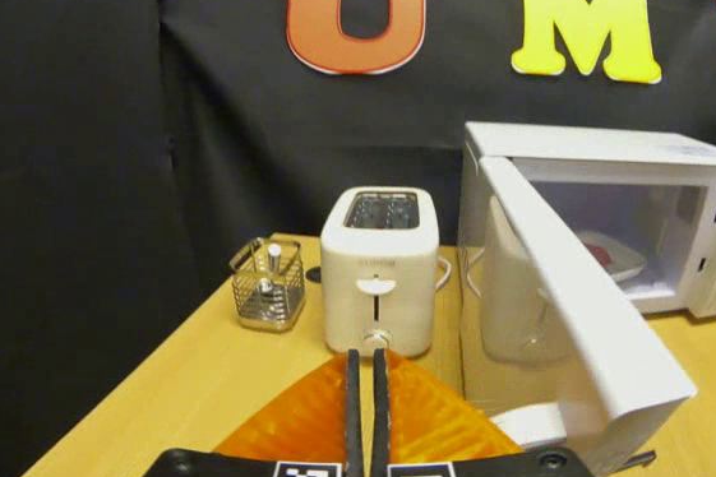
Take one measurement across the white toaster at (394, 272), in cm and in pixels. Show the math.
True size ≈ 10.5 cm
Edge pixels: (322, 272), (435, 272)
Size in pixels = 435 − 322 = 113 px
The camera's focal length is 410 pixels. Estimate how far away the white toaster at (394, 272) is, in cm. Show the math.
Distance from the camera = focal length × true size / size in pixels = 410 × 10.5 / 113 = 38.1 cm
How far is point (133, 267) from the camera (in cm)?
65.8
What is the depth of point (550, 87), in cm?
70.8
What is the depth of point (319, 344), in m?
0.415
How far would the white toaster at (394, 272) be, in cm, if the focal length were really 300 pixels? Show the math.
Distance from the camera = focal length × true size / size in pixels = 300 × 10.5 / 113 = 27.9 cm
